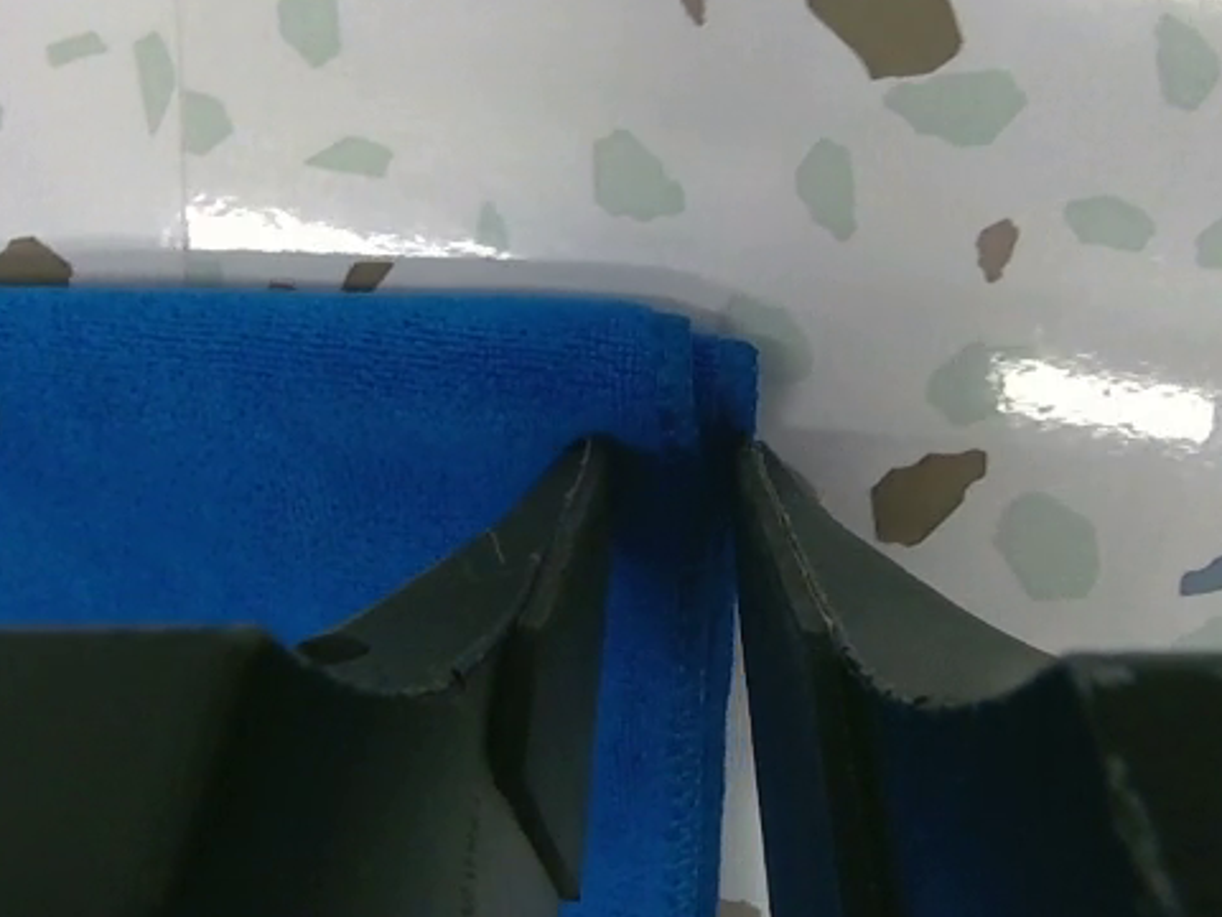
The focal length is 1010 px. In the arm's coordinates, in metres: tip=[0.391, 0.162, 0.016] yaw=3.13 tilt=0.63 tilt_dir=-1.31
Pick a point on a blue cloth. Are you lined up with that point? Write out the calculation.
Blue cloth: pixel (75, 454)
Where the gripper would land if lowered straight down: (670, 463)
Offset right in the image ≈ -0.101 m
Offset up in the image ≈ -0.005 m
Image right, in the arm's axes = (cos(yaw), sin(yaw)) = (cos(3.13), sin(3.13)) = (-1.000, 0.012)
Image up, in the arm's axes = (-sin(yaw), cos(yaw)) = (-0.012, -1.000)
Move = offset right × image right + offset up × image up = -0.101 × (-1.000, 0.012) + (-0.005) × (-0.012, -1.000) = (0.101, 0.004) m
Goal = tip + move = (0.391, 0.162) + (0.101, 0.004) = (0.492, 0.166) m
Length of the move = √(0.101² + 0.004²) = 0.101 m
Lined up (within 0.02 m)? 0.101 ≥ 0.02, so no
